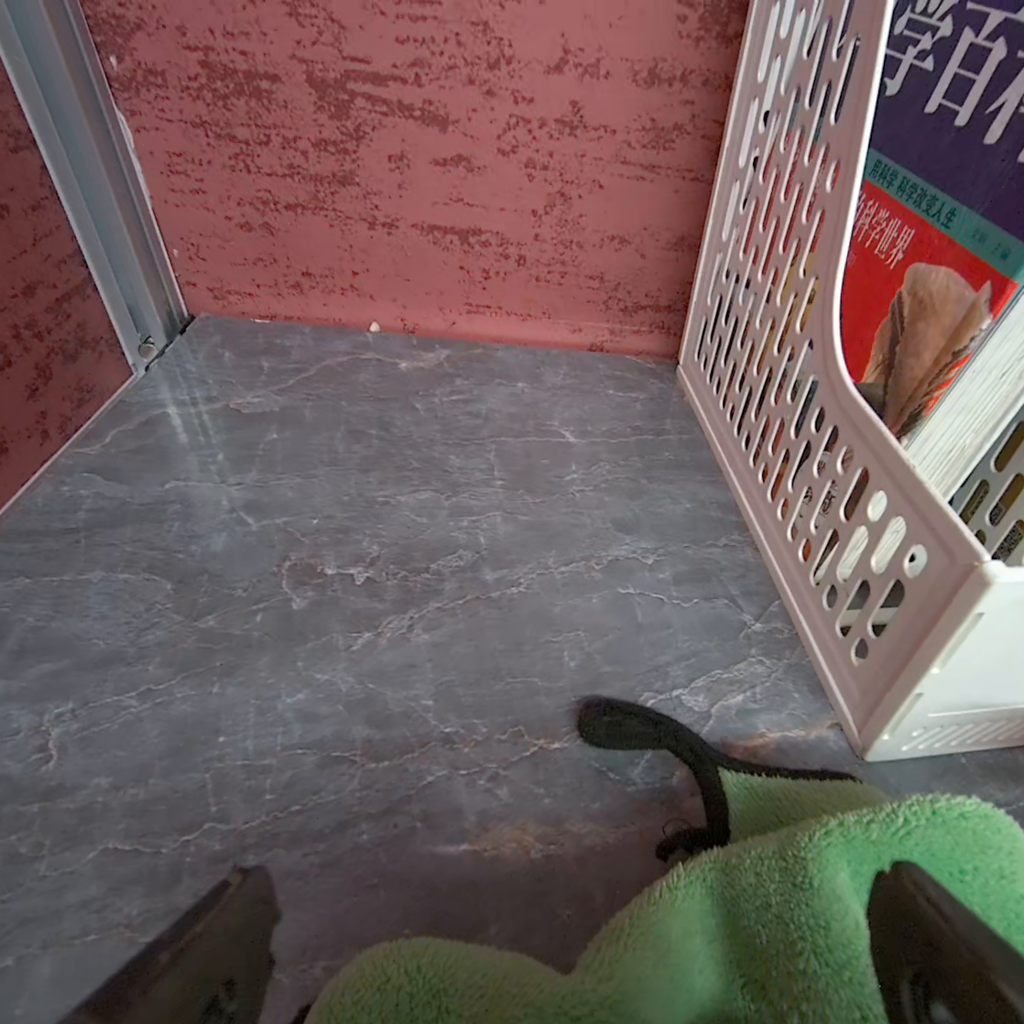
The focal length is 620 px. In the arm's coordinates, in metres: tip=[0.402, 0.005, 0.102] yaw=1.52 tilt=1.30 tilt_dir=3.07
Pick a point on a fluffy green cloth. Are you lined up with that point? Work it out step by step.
Fluffy green cloth: pixel (447, 1020)
Where the gripper would land if it went straight down: (552, 992)
Gap right in the image ≈ -0.022 m
Gap up in the image ≈ -0.005 m
Image right, in the arm's axes = (cos(yaw), sin(yaw)) = (cos(1.52), sin(1.52)) = (0.051, 0.999)
Image up, in the arm's axes = (-sin(yaw), cos(yaw)) = (-0.999, 0.051)
Move = gap right · image right + gap up · image up = -0.022 · (0.051, 0.999) + (-0.005) · (-0.999, 0.051) = (0.004, -0.022) m
Goal = tip + move = (0.402, 0.005) + (0.004, -0.022) = (0.406, -0.017) m
Distance to move = √(0.004² + (-0.022)²) = 0.022 m
Lined up (within 0.02 m)? 0.022 ≥ 0.02, so no
